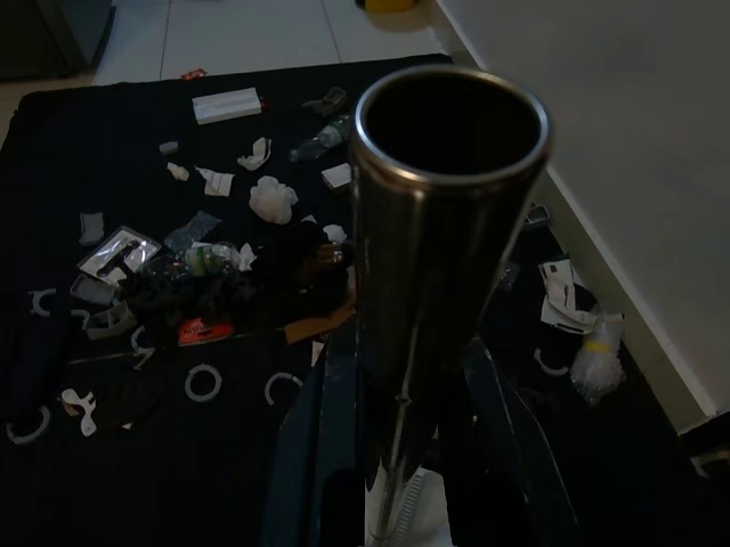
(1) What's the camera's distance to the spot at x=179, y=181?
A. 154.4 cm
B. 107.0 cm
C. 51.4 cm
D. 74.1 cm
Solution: B. 107.0 cm
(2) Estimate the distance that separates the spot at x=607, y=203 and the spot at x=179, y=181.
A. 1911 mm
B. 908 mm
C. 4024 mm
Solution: B. 908 mm
